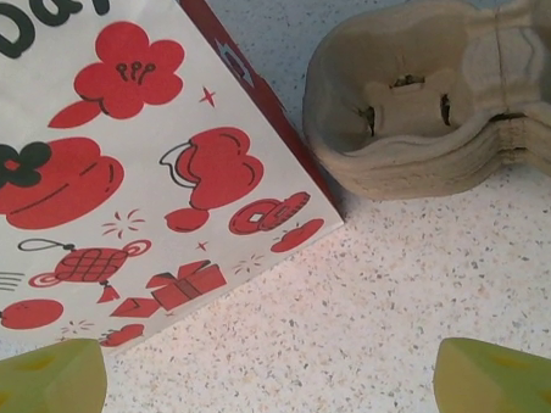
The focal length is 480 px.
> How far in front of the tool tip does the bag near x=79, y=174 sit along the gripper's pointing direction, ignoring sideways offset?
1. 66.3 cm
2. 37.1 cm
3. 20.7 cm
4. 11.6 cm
4.
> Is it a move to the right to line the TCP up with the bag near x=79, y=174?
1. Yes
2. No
2.
